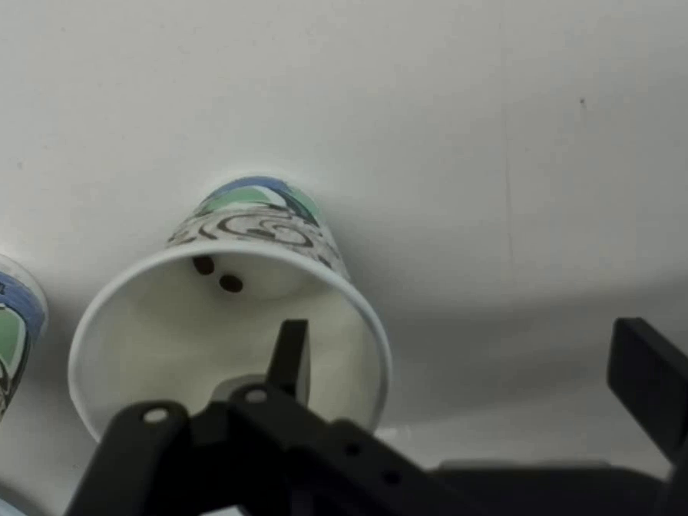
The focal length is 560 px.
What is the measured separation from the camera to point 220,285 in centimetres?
25.3

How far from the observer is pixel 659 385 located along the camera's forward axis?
0.132 metres

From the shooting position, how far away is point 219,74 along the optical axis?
0.755 ft

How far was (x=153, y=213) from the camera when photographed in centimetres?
25.4

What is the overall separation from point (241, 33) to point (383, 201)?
92 mm

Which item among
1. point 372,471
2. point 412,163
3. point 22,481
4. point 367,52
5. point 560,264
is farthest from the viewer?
point 22,481

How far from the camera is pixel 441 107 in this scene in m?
0.241

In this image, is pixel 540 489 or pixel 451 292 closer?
pixel 540 489

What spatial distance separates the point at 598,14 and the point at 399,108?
0.088 m

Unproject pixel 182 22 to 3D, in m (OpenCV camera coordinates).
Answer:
(-0.063, -0.091, 0.221)

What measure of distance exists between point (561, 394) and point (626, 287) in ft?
0.236

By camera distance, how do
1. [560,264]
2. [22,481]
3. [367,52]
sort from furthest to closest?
[22,481], [560,264], [367,52]

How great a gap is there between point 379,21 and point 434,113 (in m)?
0.044

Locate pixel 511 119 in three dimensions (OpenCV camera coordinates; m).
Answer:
(0.073, -0.060, 0.245)

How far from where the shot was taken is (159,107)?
0.235m

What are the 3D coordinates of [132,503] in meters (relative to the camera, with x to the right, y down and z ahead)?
(-0.032, 0.037, 0.085)

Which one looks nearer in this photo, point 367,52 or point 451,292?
point 367,52

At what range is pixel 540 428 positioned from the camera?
0.327m

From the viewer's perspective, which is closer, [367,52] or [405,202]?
[367,52]

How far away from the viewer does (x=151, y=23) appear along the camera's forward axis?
22.1 centimetres

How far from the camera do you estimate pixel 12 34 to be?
0.722 feet

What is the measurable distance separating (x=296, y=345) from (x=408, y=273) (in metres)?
0.144
